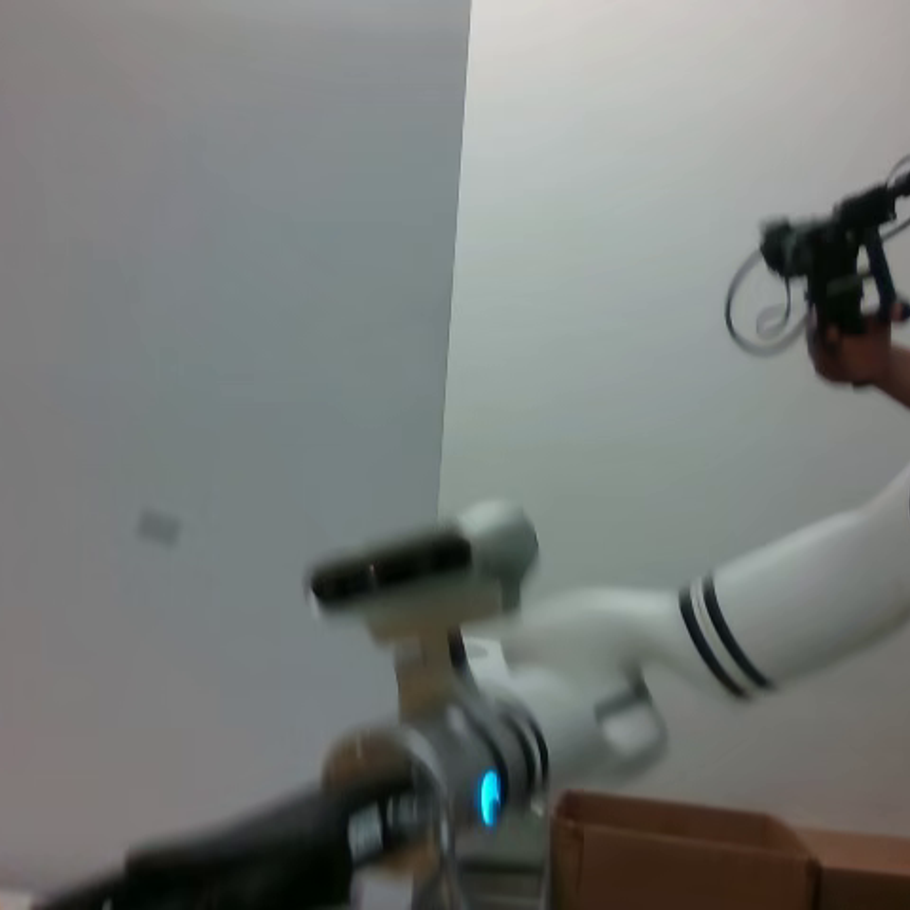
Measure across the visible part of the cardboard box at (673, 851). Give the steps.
True size ≈ 51.4 cm
Opposite edges: (552, 851), (810, 851)
Size in the image = 810 − 552 = 258 px
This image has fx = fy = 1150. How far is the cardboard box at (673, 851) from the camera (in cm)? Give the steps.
Depth = focal length × true size / size in the image = 1150 × 51.4 / 258 = 229.1 cm
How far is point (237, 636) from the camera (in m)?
0.828
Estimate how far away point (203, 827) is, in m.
0.825
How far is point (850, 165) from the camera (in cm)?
238.8
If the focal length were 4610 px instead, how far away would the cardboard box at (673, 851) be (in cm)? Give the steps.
Depth = focal length × true size / size in the image = 4610 × 51.4 / 258 = 918.4 cm
